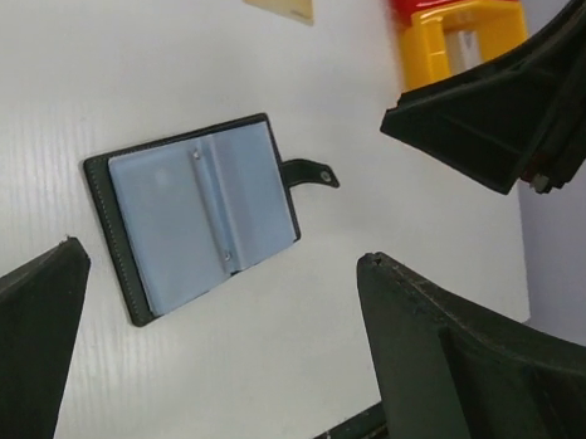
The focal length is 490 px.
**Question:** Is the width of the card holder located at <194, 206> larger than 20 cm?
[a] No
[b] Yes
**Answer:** [a] No

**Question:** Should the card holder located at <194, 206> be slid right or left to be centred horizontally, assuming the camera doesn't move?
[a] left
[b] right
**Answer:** [b] right

